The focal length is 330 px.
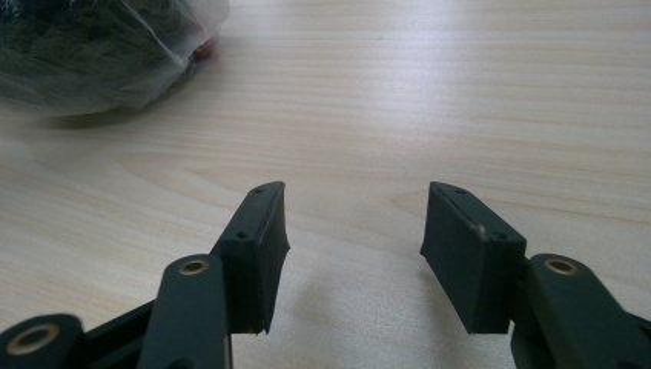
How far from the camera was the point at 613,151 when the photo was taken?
0.131 metres

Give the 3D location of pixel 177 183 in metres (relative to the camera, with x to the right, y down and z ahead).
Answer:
(-0.071, -0.001, 0.161)

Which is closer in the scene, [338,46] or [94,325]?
[94,325]

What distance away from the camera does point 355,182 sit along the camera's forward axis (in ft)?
0.471

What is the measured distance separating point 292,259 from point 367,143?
0.210 feet

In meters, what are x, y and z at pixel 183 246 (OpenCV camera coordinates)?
(-0.059, 0.026, 0.139)

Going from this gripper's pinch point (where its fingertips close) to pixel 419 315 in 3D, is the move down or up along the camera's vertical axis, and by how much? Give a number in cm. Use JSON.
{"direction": "down", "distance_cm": 3.6}

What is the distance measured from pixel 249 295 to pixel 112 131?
174mm

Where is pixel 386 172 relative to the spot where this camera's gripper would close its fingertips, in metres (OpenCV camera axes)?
(0.017, -0.012, 0.031)

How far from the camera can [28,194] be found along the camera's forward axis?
0.174m

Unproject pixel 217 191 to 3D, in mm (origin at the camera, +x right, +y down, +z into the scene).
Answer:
(-50, 3, 154)

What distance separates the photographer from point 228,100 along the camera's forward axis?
0.194 meters

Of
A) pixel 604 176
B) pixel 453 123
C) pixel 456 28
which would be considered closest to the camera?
pixel 604 176

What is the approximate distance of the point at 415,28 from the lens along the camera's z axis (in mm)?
206

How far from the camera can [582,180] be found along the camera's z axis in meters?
0.126

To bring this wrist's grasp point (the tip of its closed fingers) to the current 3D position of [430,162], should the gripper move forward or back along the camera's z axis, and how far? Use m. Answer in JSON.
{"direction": "forward", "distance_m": 0.031}

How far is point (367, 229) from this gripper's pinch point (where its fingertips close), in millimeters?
21

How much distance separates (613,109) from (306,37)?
6.72 inches

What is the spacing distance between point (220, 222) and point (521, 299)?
11.4cm

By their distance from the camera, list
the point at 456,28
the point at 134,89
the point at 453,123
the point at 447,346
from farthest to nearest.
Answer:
the point at 456,28 → the point at 134,89 → the point at 453,123 → the point at 447,346

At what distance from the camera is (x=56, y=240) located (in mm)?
152

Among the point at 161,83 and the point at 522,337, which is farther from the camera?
the point at 161,83

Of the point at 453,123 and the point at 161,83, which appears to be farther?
the point at 161,83

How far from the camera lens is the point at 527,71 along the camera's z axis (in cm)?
16.6

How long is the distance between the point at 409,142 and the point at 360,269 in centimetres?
6.4

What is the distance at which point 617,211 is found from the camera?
0.384ft

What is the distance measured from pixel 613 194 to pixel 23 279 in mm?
238
